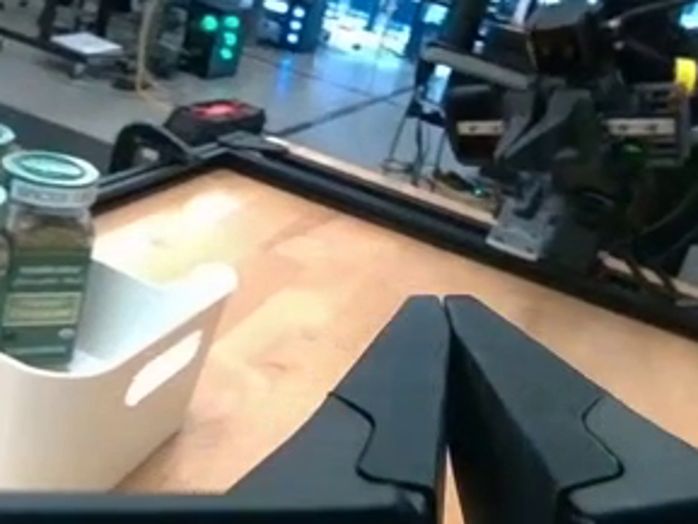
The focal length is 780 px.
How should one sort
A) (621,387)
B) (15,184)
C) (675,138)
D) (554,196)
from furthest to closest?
(554,196) → (621,387) → (675,138) → (15,184)

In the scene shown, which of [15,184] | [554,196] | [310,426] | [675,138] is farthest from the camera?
[554,196]

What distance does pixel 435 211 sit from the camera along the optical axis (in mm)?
814

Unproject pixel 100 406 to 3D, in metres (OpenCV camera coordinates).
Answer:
(-0.093, 0.054, 0.300)

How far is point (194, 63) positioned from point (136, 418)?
15.294 ft

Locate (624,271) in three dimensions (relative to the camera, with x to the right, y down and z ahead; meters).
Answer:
(0.274, 0.009, 0.777)

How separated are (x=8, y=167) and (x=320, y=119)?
3.86 meters

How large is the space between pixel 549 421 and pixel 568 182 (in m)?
0.68

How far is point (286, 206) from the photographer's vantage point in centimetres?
74.6

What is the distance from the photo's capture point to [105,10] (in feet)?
15.67

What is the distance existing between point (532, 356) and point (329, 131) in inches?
156.82

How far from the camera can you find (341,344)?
1.719 feet

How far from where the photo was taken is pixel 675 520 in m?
0.04

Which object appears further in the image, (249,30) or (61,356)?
(249,30)

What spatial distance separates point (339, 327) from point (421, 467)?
0.48 metres

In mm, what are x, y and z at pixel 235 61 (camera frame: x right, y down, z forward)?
(-698, -1235, 4754)

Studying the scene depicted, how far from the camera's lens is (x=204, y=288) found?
39.2 cm

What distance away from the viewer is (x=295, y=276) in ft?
1.98

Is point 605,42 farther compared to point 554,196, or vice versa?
point 554,196

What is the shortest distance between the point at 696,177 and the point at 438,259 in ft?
1.52

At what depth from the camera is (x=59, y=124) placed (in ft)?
11.59

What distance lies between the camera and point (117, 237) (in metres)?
0.57

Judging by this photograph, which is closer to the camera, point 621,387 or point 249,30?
point 621,387
